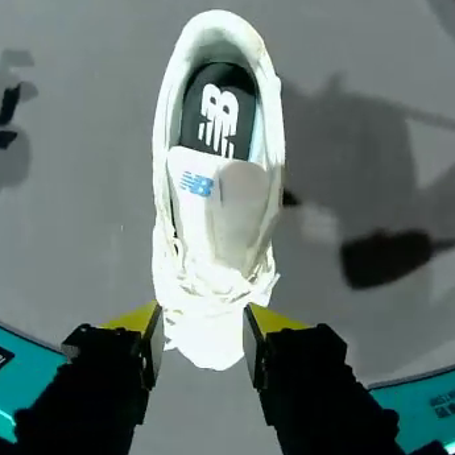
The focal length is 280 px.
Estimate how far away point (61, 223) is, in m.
0.283
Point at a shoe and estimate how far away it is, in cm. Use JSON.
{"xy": [218, 128], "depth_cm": 21.5}
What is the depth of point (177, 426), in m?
0.303
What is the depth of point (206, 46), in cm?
15.7
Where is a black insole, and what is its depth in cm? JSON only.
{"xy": [220, 95], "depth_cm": 20.7}
